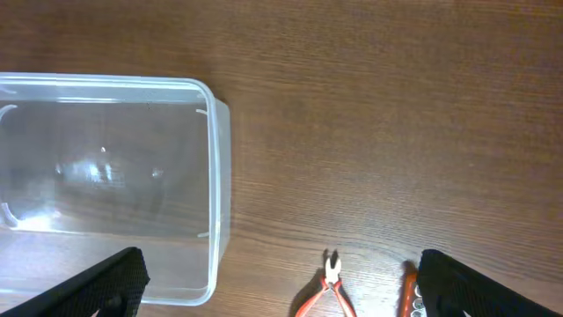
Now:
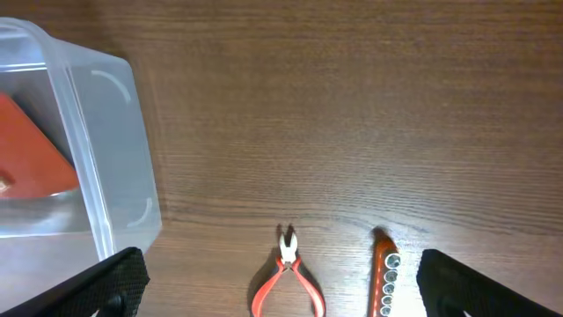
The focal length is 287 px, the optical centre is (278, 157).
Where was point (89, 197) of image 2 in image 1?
[212, 207]
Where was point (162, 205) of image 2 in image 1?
[231, 222]
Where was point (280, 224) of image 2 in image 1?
[327, 249]
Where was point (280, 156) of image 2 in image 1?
[334, 192]
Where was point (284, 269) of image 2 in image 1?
[326, 288]
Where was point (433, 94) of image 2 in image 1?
[462, 156]
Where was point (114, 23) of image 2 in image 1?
[221, 77]
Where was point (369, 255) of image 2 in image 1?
[399, 284]
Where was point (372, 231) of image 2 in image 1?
[404, 263]
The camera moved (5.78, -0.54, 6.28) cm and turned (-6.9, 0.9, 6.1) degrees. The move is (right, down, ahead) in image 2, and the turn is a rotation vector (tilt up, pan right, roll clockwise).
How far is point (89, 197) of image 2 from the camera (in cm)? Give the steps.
In image 1: (212, 207)
Lens distortion: small
With the camera's turn undone = (212, 207) rotated by (6.9, -0.9, -6.1) degrees = (212, 179)
Shift in x = 212 - 89 = 123 px
Pixels from centre = 212 - 278 = -66 px
Depth = (focal length * move right - pixels from centre * move ahead) / shift = (287 * 5.78 - (-66) * 6.28) / 123 = (1658.86 - (-414.48)) / 123 = 2073.34 / 123 = 16.9 cm
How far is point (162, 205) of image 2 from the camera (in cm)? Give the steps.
In image 1: (231, 222)
Lens distortion: small
With the camera's turn undone = (231, 222) rotated by (6.9, -0.9, -6.1) degrees = (233, 191)
Shift in x = 233 - 162 = 71 px
Pixels from centre = 233 - 278 = -45 px
Depth = (focal length * move right - pixels from centre * move ahead) / shift = (287 * 5.78 - (-45) * 6.28) / 71 = (1658.86 - (-282.6)) / 71 = 1941.46 / 71 = 27.3 cm
